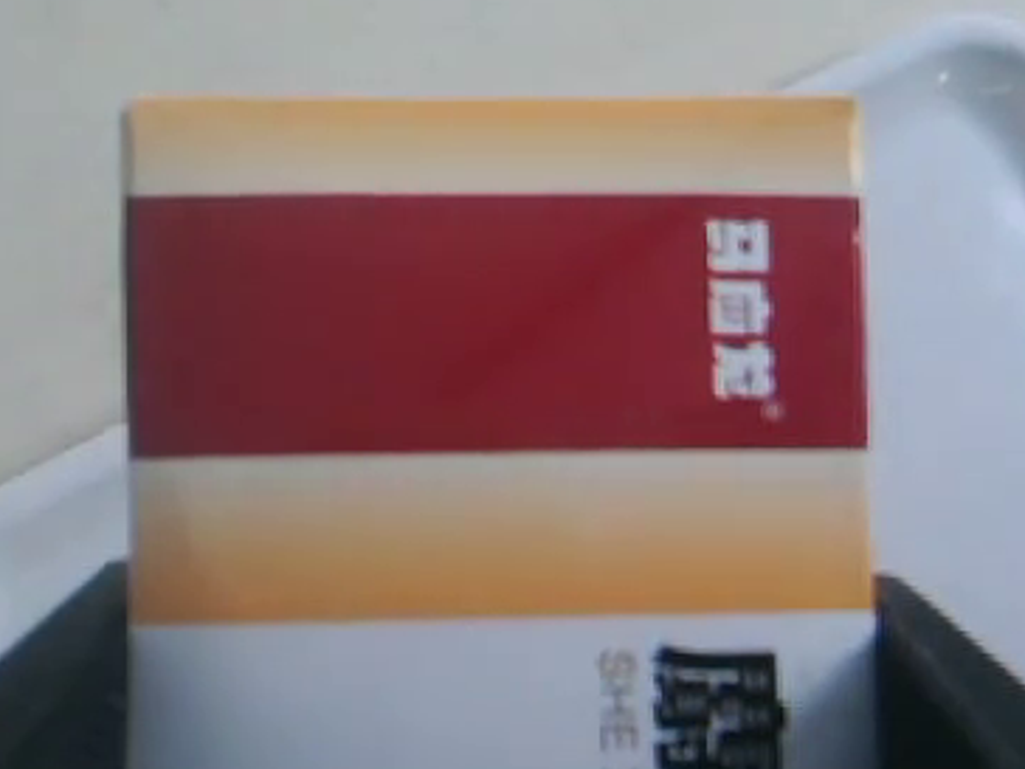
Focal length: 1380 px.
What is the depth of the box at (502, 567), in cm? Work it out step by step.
True span: about 5.4 cm
Opposite edges: (133, 567), (868, 567)
Span in pixels = 868 - 133 = 735 px
Depth = focal length * true span / span in pixels = 1380 * 5.4 / 735 = 10.1 cm
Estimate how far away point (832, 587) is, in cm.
10.4
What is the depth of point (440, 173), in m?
0.105
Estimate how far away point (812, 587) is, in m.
0.104
